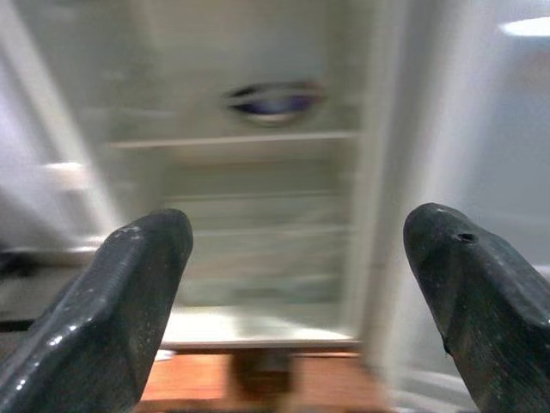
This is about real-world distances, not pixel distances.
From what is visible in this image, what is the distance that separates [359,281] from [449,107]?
37.1 cm

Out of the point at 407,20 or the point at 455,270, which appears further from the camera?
the point at 407,20

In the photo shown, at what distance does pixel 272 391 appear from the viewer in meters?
0.72

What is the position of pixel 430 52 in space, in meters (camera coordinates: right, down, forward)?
(0.143, -0.142, 0.325)

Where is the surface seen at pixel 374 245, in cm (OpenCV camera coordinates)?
(14.3, 5.9, 51.4)

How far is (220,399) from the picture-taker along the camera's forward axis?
712 millimetres

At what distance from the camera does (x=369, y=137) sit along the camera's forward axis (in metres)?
0.49

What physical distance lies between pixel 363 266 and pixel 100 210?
1.348 ft

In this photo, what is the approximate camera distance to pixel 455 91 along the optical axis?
29.7 cm

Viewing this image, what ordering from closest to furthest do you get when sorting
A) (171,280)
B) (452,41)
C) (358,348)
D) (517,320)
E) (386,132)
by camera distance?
(517,320) → (171,280) → (452,41) → (386,132) → (358,348)

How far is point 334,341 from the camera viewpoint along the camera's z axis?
0.71 meters

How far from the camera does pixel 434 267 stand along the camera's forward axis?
0.278 feet

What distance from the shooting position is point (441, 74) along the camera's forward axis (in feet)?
1.05

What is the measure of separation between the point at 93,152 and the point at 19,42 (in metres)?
0.15

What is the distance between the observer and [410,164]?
0.40 meters

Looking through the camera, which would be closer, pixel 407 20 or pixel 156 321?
pixel 156 321

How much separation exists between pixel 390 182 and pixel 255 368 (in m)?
0.52

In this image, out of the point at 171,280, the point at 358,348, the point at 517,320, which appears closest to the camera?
the point at 517,320

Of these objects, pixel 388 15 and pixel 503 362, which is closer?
pixel 503 362

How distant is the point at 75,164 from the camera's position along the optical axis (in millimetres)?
450

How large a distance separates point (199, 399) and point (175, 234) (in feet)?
2.40

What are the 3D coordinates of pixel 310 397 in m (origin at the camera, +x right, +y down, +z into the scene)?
(0.068, 0.386, 0.699)

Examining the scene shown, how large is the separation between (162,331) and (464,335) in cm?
6.7
